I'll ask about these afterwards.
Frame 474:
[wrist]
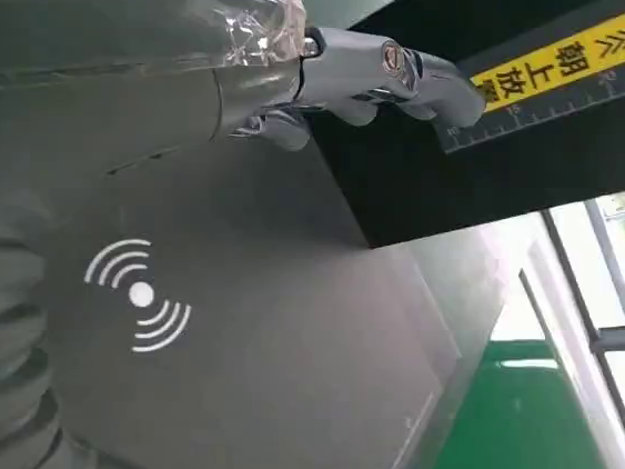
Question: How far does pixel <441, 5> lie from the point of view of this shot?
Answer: 24.5 centimeters

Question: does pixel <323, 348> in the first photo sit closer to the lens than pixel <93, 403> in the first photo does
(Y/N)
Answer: N

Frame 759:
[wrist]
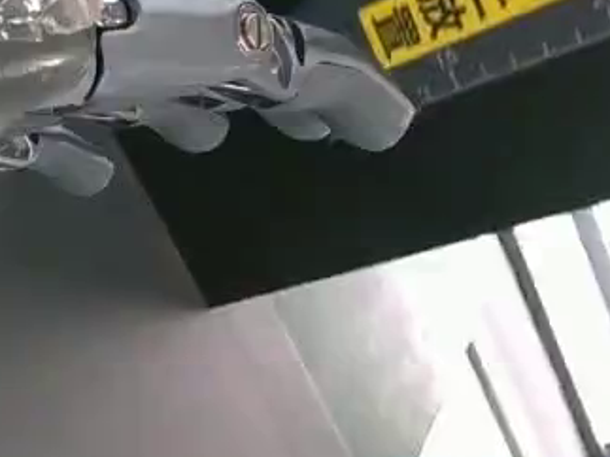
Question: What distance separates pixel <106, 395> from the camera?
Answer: 28.8 centimeters

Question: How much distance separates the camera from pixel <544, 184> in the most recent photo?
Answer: 27.4 centimeters

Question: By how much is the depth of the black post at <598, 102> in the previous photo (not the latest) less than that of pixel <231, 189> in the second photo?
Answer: 10.1 centimeters

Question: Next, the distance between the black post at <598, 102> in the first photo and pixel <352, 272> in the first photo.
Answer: 18.8 centimeters

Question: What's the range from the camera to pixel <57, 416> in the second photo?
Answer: 26.6 centimeters

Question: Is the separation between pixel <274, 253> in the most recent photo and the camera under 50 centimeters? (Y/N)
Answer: Y

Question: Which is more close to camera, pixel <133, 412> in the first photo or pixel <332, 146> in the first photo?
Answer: pixel <133, 412> in the first photo

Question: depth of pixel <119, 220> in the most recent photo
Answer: 32.3 centimeters

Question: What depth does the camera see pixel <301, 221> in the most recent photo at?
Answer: 31.5 centimeters

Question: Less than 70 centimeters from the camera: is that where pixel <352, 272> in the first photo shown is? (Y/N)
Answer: Y

